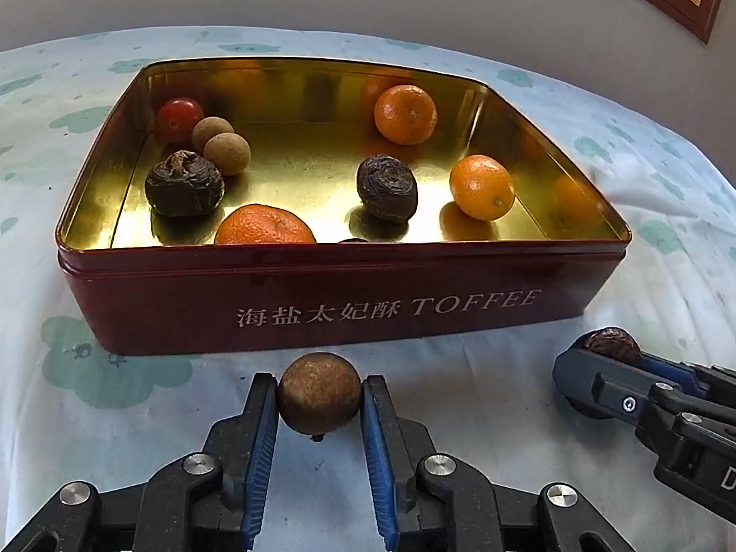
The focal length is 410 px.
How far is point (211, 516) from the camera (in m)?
0.07
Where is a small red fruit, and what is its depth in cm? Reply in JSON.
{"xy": [178, 118], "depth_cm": 22.1}
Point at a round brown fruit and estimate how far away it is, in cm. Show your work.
Pixel: (318, 394)
Endpoints: (298, 358), (338, 426)
Apparent size = √((338 − 298)² + (426 − 358)²) = 79 px
Physical size ≈ 2.3 cm
Depth = focal length × physical size / apparent size = 410 × 2.3 / 79 = 11.9 cm
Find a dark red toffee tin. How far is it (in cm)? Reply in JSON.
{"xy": [342, 305], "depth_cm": 13.7}
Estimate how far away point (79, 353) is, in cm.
13.8
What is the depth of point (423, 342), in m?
0.16
